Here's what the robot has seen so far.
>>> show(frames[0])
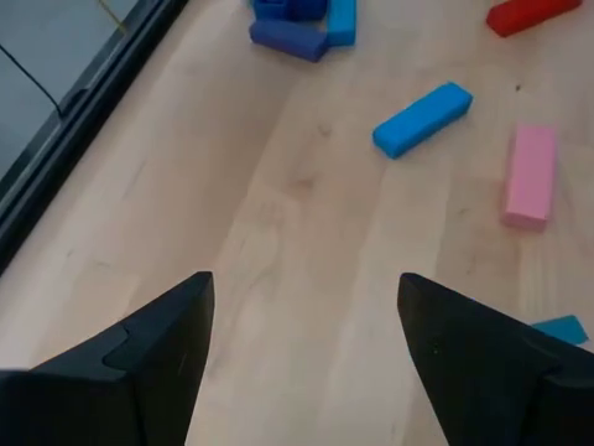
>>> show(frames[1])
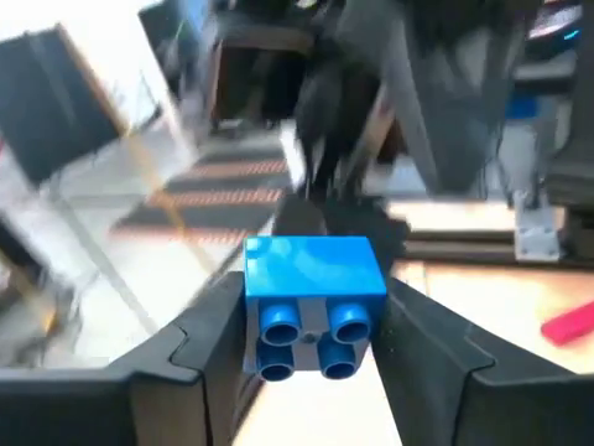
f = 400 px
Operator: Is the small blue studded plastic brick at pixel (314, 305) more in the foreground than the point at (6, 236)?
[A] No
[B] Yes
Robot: B
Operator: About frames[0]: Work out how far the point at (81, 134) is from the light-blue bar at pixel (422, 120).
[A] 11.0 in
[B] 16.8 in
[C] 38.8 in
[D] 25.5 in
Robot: A
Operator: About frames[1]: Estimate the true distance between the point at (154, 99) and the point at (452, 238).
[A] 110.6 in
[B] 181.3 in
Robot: B
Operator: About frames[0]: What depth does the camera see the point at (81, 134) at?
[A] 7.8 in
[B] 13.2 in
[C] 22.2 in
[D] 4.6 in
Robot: B
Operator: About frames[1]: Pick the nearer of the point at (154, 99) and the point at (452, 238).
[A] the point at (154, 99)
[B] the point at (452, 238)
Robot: B
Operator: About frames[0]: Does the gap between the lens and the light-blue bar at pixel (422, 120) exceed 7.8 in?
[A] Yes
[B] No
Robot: A
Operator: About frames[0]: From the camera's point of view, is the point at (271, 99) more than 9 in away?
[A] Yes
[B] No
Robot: A
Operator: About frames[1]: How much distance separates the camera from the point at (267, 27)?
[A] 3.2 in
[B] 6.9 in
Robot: B
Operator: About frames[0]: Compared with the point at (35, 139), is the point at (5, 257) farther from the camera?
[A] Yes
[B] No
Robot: B
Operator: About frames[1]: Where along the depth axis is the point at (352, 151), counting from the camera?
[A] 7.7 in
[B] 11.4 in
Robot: A
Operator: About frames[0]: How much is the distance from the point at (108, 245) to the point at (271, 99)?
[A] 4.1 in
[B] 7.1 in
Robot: B
